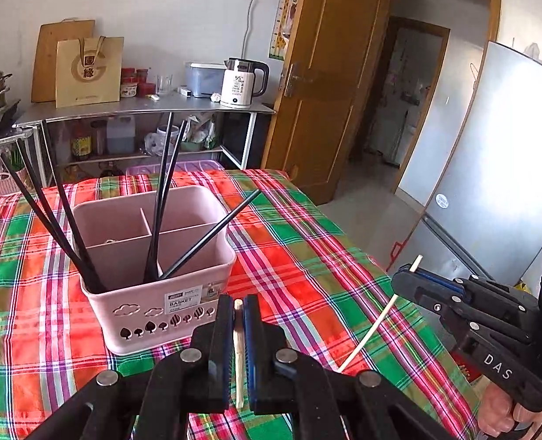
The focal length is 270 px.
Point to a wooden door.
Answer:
(331, 79)

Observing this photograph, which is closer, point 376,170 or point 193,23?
point 193,23

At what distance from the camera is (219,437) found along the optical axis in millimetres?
194

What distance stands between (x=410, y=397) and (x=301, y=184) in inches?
62.64

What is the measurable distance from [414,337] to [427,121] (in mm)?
2673

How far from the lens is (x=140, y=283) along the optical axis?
24.8 cm

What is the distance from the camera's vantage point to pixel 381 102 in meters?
3.077

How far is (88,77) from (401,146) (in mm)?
3918

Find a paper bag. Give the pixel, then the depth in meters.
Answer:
[90,71], 0.837 meters

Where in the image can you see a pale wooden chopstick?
(239, 355)

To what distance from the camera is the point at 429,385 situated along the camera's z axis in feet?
0.928

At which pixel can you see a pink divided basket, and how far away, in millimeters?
(138, 311), 215 millimeters

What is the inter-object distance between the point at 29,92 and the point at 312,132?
161.7cm

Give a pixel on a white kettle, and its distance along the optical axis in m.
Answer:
(244, 84), 1.101 m

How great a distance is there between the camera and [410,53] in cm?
270.7

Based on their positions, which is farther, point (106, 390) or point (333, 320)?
point (333, 320)

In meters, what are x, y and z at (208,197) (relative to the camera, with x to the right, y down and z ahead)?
(-0.066, -0.024, 0.282)

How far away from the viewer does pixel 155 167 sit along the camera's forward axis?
1339 millimetres

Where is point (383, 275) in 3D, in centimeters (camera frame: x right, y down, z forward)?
(20.5, 9.7, 44.9)

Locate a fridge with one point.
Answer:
[507, 167]

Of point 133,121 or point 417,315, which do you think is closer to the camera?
point 417,315

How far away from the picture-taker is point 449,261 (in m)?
0.861

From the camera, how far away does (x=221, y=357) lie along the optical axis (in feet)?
0.247
